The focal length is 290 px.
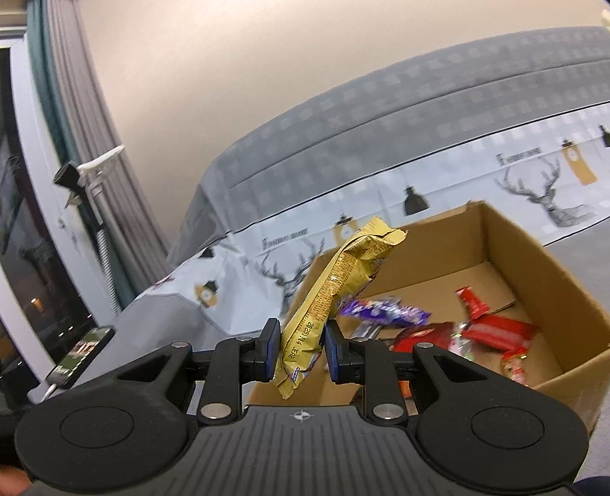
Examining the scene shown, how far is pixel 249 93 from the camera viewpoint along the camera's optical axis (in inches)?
34.51

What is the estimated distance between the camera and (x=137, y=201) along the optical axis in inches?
43.06

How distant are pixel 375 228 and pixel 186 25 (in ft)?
3.973

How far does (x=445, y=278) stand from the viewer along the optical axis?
17.32 inches

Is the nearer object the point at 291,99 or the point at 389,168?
the point at 389,168

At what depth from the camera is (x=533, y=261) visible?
0.788ft

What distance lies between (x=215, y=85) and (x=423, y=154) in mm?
746

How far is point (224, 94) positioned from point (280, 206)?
1.644 ft

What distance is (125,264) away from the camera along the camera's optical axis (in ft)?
3.015

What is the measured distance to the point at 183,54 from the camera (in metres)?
0.868

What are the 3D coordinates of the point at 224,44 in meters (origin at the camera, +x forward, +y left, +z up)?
(0.825, 0.282, 0.726)

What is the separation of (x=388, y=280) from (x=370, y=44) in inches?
28.54

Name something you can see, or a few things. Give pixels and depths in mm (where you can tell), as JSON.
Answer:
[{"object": "phone", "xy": [80, 357], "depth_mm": 365}, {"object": "box", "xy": [559, 293]}, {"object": "purple packet", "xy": [382, 310], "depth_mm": 383}, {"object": "long yellow snack packet", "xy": [336, 284], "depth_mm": 117}]

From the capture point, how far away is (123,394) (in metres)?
0.054

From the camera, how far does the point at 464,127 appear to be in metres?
0.583

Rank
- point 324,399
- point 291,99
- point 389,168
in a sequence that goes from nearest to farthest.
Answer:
point 324,399 < point 389,168 < point 291,99

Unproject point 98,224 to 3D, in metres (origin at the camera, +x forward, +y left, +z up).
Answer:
(0.802, 0.694, 0.086)

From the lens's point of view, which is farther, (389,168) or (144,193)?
(144,193)
